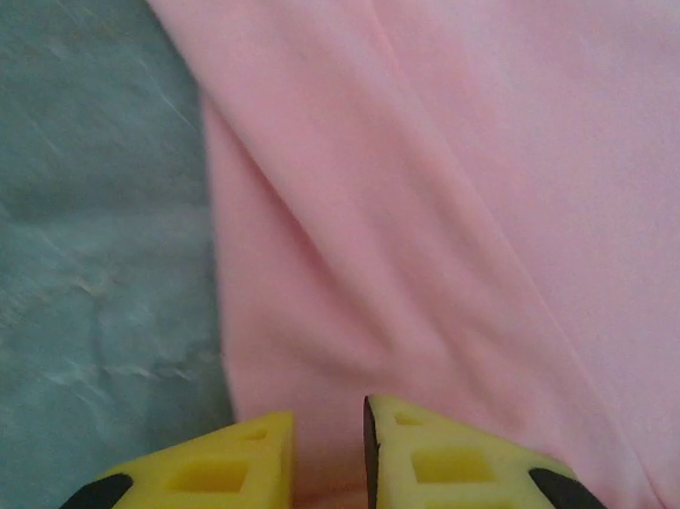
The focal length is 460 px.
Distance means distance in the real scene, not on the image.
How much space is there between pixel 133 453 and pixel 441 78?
0.113 metres

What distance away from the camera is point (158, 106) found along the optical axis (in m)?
0.103

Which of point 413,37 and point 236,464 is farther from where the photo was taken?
point 413,37

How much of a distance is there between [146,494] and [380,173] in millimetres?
80

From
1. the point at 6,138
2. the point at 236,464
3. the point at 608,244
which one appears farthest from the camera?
the point at 608,244

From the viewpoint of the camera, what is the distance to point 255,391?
105 millimetres

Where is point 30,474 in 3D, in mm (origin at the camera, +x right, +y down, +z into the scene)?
(-68, 48, 98)

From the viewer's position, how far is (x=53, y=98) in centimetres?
9.9

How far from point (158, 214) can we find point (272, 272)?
29 mm

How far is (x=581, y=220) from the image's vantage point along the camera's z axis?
117 millimetres

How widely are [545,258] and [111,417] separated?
0.107m

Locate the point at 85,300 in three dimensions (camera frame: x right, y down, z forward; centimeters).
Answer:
(-5.7, 1.0, 10.0)

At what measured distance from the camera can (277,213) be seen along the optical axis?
0.106 metres

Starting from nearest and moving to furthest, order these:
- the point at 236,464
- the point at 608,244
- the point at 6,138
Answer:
the point at 236,464
the point at 6,138
the point at 608,244

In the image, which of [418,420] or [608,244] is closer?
[418,420]

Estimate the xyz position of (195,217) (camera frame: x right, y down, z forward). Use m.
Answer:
(-0.033, -0.008, 0.104)

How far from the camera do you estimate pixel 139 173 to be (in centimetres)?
10.2

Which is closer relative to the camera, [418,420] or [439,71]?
[418,420]

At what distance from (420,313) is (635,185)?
6.8cm

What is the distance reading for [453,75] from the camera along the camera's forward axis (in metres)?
0.113

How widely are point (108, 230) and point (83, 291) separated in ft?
0.048

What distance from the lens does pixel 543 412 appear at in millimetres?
108

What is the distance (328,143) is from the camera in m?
0.108
